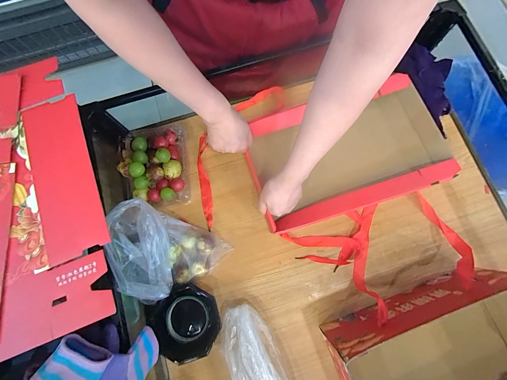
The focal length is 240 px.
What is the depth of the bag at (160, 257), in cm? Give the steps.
Opposite edges: (106, 216), (213, 269)
True size ≈ 22.7 cm
Size in pixels = √((213 - 106)² + (269 - 216)²) = 119 px
Depth = focal length × true size / size in pixels = 240 × 22.7 / 119 = 45.8 cm
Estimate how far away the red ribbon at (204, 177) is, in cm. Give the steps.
Opposite edges: (200, 137), (209, 230)
True size ≈ 21.7 cm
Size in pixels = √((209 - 200)² + (230 - 137)²) = 93 px
Depth = focal length × true size / size in pixels = 240 × 21.7 / 93 = 56.0 cm
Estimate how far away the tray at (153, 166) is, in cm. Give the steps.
Opposite edges: (159, 127), (159, 206)
True size ≈ 17.6 cm
Size in pixels = 206 - 127 = 79 px
Depth = focal length × true size / size in pixels = 240 × 17.6 / 79 = 53.5 cm
